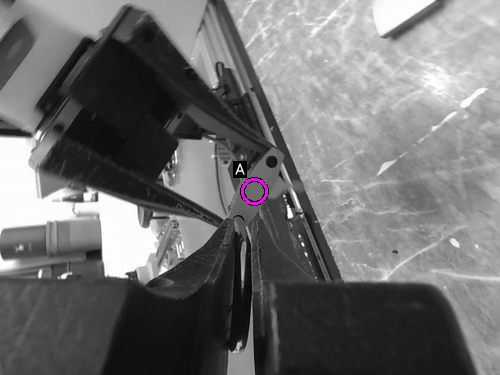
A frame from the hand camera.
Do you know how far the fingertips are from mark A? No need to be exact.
4 centimeters.
